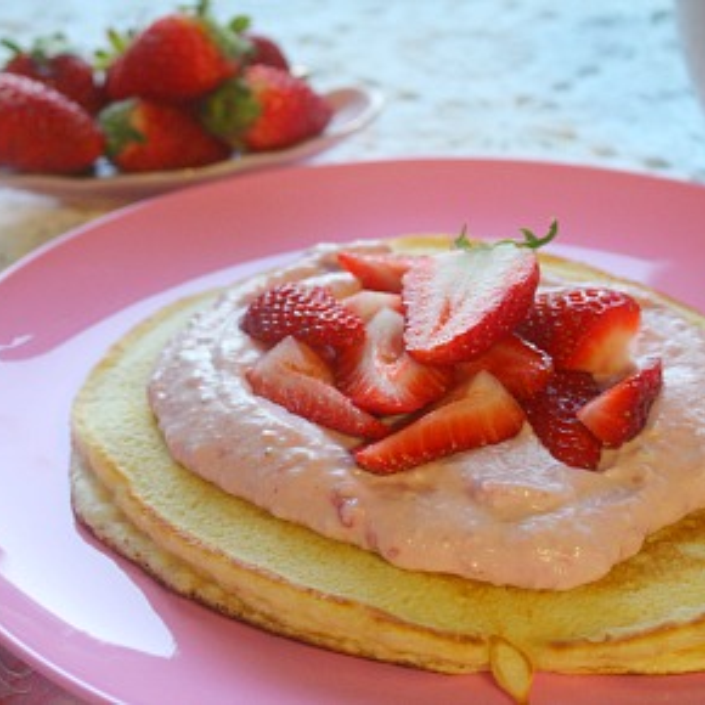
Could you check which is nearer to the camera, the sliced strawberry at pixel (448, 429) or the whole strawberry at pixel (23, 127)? the sliced strawberry
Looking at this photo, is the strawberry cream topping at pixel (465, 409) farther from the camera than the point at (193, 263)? nope
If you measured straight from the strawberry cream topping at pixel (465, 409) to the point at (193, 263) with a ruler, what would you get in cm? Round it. 11 centimeters
